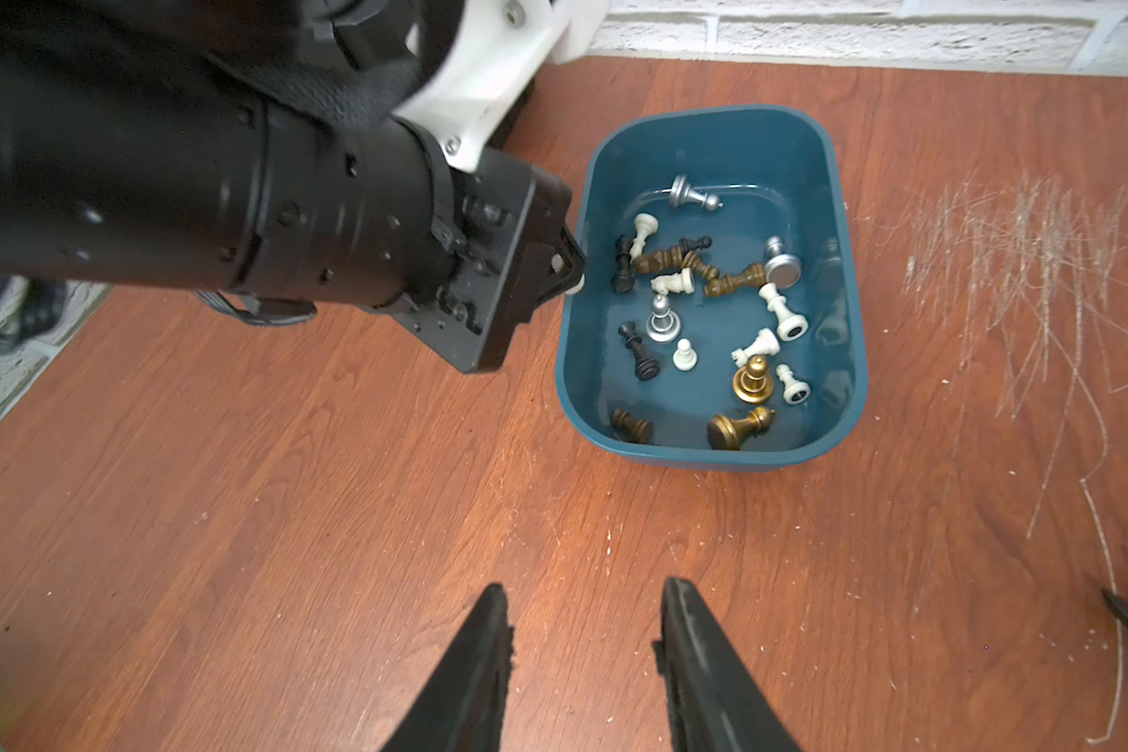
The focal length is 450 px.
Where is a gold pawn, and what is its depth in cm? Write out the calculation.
Position in the image: (727, 431)
Opposite edges: (707, 436), (771, 422)
Size in the image = √((771 − 707)² + (436 − 422)²) = 66 px
Physical size ≈ 4.1 cm
Depth = focal length × physical size ÷ size in the image = 450 × 4.1 ÷ 66 = 28.0 cm
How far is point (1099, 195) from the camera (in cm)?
31.2
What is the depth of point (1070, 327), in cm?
27.8
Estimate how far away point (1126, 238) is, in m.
0.294
